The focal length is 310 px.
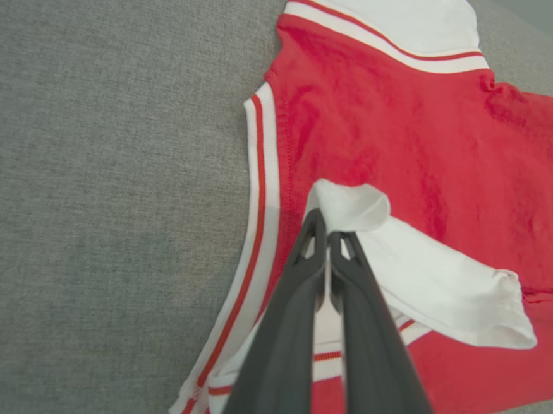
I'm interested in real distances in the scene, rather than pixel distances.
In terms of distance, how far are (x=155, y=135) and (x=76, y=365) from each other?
0.098 metres

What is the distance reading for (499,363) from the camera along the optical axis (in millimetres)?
175

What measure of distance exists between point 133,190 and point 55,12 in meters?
0.087

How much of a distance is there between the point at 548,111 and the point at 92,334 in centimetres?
29.3

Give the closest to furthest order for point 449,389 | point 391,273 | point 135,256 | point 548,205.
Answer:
point 391,273, point 135,256, point 449,389, point 548,205

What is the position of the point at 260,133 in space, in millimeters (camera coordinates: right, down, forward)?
(-7, -34, 145)

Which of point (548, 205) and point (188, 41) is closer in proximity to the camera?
point (188, 41)

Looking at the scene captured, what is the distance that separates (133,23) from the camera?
14.9 cm

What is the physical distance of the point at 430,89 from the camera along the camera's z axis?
18.7 cm

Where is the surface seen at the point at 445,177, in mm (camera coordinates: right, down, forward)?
(104, -18, 178)

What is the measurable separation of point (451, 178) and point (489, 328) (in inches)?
3.87

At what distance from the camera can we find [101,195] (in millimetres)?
135

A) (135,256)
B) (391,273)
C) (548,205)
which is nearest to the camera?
(391,273)

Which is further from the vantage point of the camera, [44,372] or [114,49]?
[114,49]

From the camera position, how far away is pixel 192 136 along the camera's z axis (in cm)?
14.8

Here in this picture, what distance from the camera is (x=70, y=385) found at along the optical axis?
4.95 inches

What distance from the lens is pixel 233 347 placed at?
14.1 centimetres

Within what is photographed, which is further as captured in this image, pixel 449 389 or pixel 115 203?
pixel 449 389

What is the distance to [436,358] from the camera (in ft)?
0.536

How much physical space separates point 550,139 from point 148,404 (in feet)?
0.939

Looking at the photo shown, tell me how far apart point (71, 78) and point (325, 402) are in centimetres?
18.5

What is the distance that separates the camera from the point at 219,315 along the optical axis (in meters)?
0.141

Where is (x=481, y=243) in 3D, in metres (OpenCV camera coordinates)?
(0.130, 0.023, 0.181)
